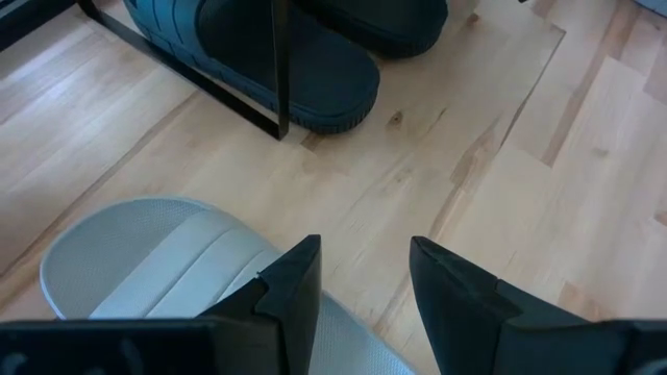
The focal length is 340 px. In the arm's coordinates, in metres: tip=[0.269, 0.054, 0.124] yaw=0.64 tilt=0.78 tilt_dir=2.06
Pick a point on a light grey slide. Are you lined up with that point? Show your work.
Light grey slide: at (158, 255)
Spot straight below the gripper: (325, 296)
Gap right in the picture ≈ -0.094 m
Gap up in the picture ≈ 0.015 m
Picture right, in the arm's axes = (cos(yaw), sin(yaw)) = (cos(0.64), sin(0.64)) = (0.802, 0.597)
Picture up, in the arm's axes = (-sin(yaw), cos(yaw)) = (-0.597, 0.802)
Move = gap right × picture right + gap up × picture up = -0.094 × (0.802, 0.597) + 0.015 × (-0.597, 0.802) = (-0.084, -0.044) m
Target = tip + move = (0.269, 0.054) + (-0.084, -0.044) = (0.185, 0.010) m
Distance to move = √((-0.084)² + (-0.044)²) = 0.095 m
Lined up (within 0.02 m)? 0.095 ≥ 0.02, so no
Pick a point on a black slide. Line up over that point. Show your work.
Black slide: at (214, 32)
Spot straight below the gripper: (325, 296)
Gap right in the picture ≈ -0.094 m
Gap up in the picture ≈ 0.196 m
Picture right, in the arm's axes = (cos(yaw), sin(yaw)) = (cos(0.64), sin(0.64)) = (0.802, 0.597)
Picture up, in the arm's axes = (-sin(yaw), cos(yaw)) = (-0.597, 0.802)
Move = gap right × picture right + gap up × picture up = -0.094 × (0.802, 0.597) + 0.196 × (-0.597, 0.802) = (-0.192, 0.101) m
Target = tip + move = (0.269, 0.054) + (-0.192, 0.101) = (0.077, 0.155) m
Distance to move = √((-0.192)² + 0.101²) = 0.217 m
Lined up before moving (within 0.02 m)? 0.217 ≥ 0.02, so no
